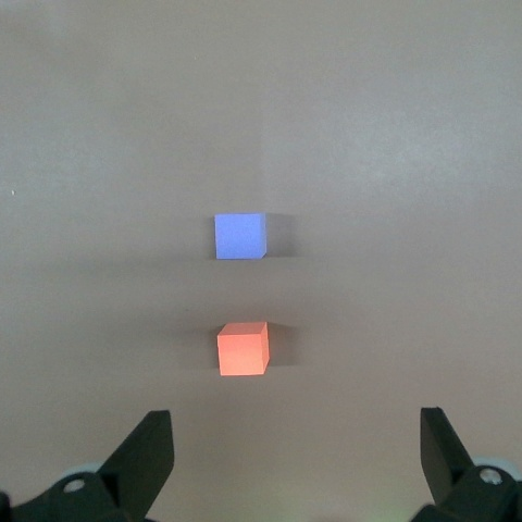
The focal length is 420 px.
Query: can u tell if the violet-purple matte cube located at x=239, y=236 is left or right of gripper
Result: Left.
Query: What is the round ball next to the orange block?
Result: It's not a ball; it's a blue block.
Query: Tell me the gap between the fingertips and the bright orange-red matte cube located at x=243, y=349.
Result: Roughly 17.5 inches.
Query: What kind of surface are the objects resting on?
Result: They are on a plain, smooth grey surface.
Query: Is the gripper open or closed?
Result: It is open.
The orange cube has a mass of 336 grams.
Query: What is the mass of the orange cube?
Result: 336 grams
